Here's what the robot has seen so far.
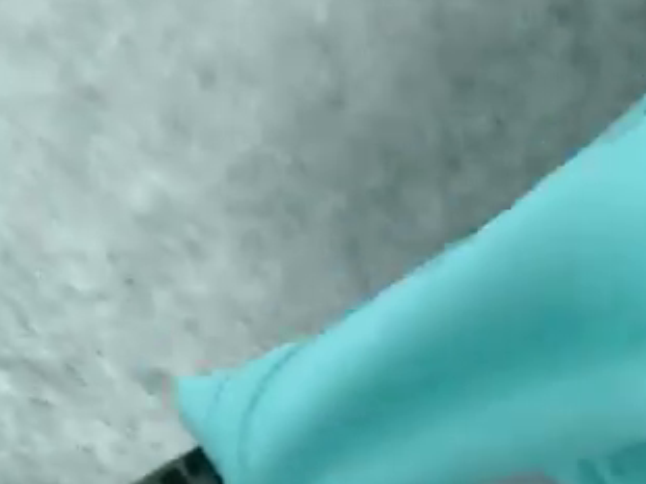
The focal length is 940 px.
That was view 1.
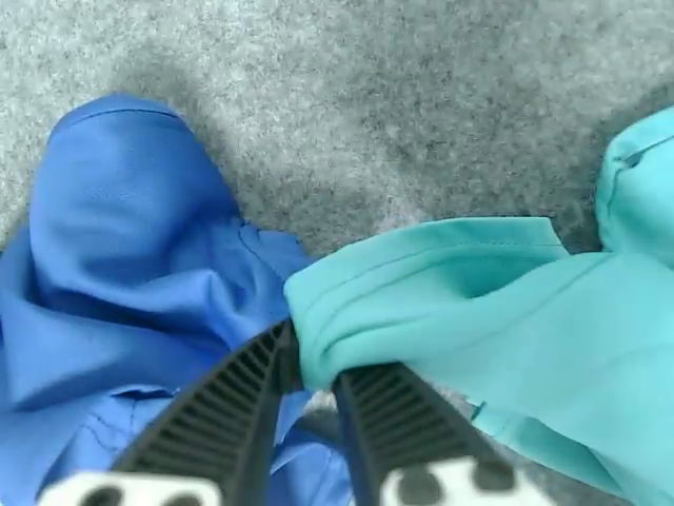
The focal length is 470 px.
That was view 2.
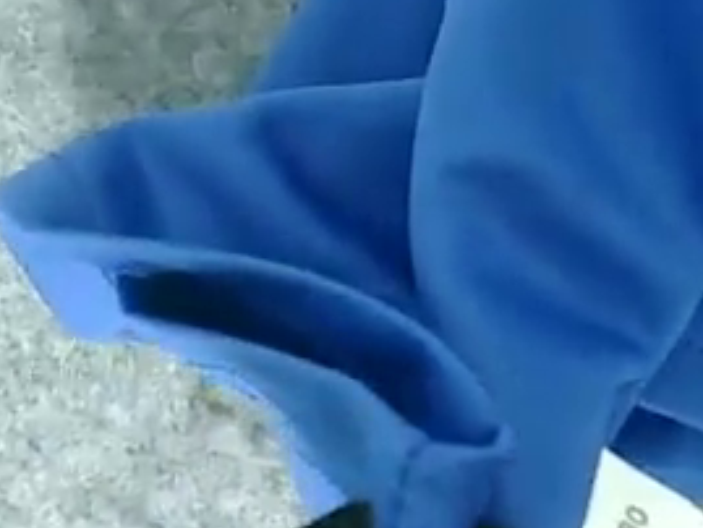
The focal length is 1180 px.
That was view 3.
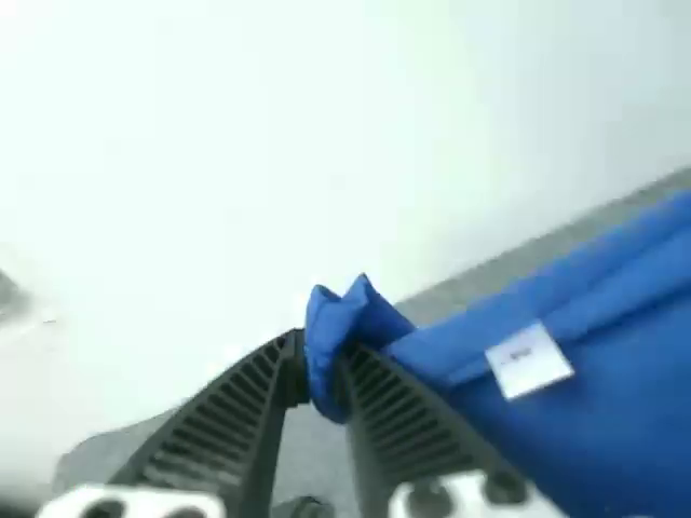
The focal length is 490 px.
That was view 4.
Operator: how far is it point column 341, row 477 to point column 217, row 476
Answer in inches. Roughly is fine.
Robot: 17
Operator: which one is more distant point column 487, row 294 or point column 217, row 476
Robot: point column 487, row 294
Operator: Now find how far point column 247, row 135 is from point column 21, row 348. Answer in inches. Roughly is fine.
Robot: 15
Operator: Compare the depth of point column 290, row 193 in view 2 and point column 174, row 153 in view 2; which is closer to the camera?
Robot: point column 174, row 153 in view 2
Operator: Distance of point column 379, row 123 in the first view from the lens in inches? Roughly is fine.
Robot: 9
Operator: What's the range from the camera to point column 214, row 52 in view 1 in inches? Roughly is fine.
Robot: 9
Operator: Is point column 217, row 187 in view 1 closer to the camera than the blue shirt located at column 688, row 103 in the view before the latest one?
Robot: No
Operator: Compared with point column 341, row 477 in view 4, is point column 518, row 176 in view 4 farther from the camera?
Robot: Yes
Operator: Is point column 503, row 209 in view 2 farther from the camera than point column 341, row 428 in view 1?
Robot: Yes
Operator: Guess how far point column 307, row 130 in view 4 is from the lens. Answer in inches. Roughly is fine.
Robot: 21
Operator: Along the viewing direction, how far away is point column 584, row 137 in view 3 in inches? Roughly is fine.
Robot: 6
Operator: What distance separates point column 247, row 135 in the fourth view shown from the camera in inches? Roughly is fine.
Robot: 20
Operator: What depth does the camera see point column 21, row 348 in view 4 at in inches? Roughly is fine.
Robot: 23
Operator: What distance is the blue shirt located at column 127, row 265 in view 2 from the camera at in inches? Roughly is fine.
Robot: 6
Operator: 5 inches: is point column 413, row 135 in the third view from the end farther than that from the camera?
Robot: Yes
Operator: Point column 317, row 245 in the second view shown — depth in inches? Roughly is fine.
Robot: 8
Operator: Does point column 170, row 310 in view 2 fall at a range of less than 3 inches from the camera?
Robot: No
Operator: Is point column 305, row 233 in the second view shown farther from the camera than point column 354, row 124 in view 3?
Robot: Yes
